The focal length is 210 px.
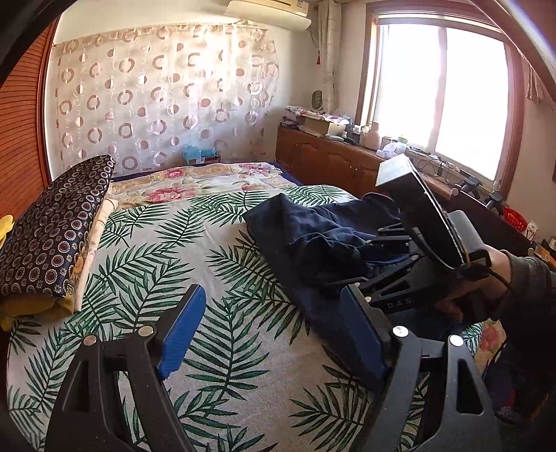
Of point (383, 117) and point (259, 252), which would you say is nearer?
point (259, 252)

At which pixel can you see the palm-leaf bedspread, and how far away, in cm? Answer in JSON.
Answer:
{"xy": [167, 243], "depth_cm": 26.6}

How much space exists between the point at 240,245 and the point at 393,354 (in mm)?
243

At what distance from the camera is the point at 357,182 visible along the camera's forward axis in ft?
4.804

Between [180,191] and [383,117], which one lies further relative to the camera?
[383,117]

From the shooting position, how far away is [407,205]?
0.120 metres

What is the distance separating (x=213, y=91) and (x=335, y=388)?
2.167 meters

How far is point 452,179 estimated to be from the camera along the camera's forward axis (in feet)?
3.438

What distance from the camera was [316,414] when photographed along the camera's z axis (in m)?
0.122

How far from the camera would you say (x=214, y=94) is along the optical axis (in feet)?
5.406

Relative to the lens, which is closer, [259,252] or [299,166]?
[259,252]

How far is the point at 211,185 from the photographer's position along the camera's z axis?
1.133 meters

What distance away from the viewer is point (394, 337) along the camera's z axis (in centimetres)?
6.6

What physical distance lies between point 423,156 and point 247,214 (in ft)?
5.122

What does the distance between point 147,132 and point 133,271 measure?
74.77 inches

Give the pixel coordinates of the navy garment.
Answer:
(313,236)

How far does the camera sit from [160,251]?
0.827ft

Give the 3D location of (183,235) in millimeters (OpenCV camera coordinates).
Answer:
(-127, 2, 286)

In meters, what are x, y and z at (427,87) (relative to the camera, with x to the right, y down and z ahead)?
(1.244, -1.182, 1.070)
